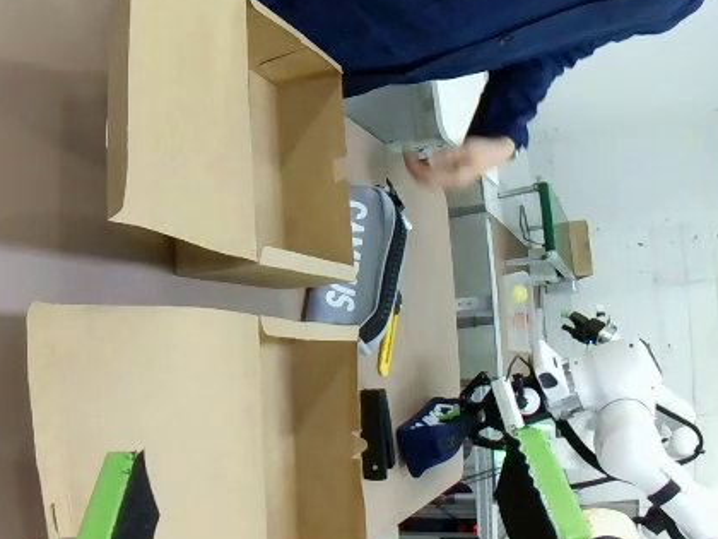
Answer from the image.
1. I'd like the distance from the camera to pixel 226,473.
Approximately 16.0 inches.
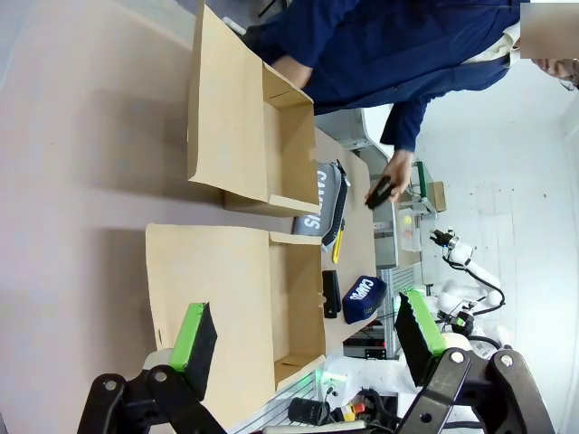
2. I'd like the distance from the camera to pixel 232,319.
Approximately 15.2 inches.
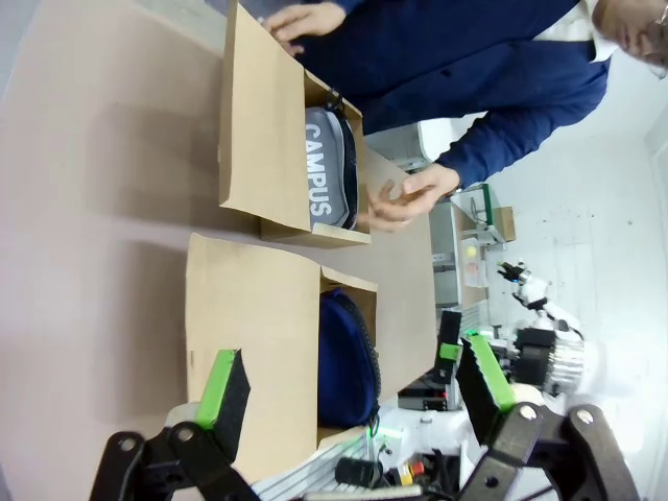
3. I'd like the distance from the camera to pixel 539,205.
Approximately 121.7 inches.
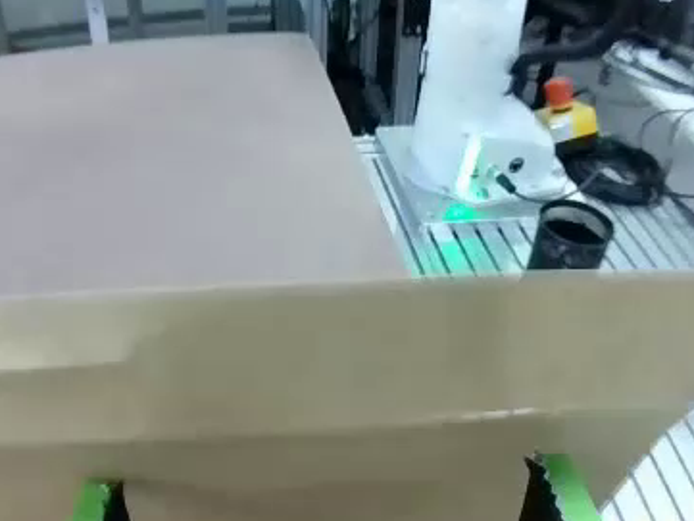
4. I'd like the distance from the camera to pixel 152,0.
Approximately 110.8 inches.
